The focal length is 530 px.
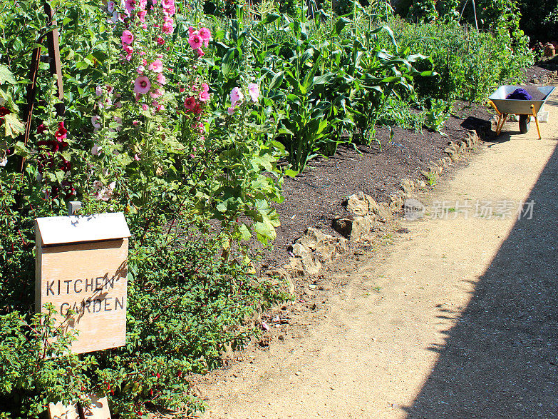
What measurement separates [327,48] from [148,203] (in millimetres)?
3820

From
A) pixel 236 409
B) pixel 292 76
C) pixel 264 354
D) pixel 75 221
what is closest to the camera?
pixel 75 221

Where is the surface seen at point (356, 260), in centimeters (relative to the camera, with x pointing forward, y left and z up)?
(433, -64, -41)

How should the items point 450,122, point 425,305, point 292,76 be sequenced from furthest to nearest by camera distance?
point 450,122 > point 292,76 > point 425,305

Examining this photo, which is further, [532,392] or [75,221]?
[532,392]

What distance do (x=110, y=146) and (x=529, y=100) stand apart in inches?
300

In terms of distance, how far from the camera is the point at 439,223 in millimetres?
5189

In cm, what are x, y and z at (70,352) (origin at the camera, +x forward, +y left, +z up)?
(189, 75, -51)

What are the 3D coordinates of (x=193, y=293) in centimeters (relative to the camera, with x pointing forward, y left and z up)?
(245, 40, -39)

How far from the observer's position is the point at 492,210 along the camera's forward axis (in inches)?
218

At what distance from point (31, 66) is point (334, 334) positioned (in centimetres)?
224

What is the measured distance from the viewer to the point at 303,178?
5149 millimetres

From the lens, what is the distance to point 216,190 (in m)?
2.93

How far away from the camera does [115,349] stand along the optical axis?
2242 mm

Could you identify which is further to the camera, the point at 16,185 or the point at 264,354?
the point at 264,354

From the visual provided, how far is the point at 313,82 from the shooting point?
5.12 metres

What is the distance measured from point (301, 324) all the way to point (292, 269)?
48cm

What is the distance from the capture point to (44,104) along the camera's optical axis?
2779 millimetres

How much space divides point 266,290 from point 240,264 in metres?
0.32

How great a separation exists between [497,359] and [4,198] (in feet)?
8.83

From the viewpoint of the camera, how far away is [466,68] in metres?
9.12

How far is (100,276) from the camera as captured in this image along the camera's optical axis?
194 cm

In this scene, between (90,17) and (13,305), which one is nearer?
(13,305)
